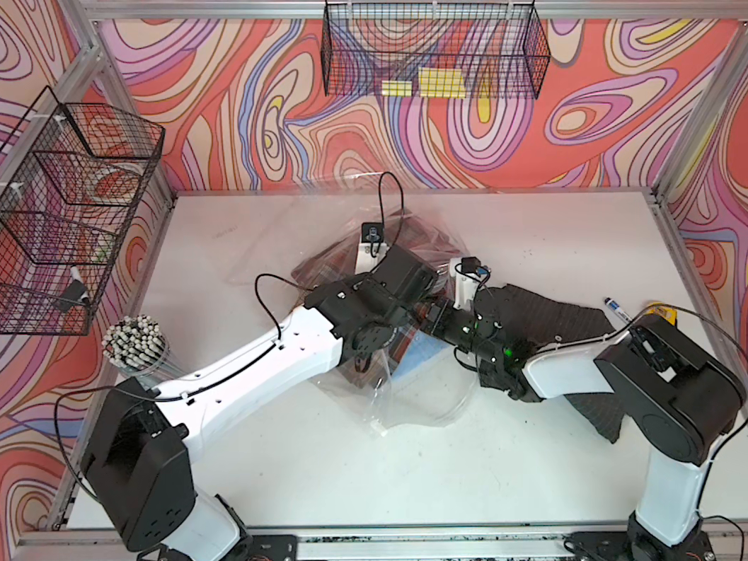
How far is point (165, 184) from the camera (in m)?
1.215
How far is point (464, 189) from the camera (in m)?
1.273
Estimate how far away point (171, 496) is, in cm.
42.6
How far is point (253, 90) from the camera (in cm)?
107.0
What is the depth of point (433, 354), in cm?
94.9
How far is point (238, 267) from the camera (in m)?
1.091
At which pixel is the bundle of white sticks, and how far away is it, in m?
(131, 341), 0.773 m
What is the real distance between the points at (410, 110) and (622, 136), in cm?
48.6
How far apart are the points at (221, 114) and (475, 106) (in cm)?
54.3
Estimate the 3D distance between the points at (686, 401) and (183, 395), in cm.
47.2
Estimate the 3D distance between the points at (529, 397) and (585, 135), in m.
0.679
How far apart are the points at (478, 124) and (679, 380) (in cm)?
73.3
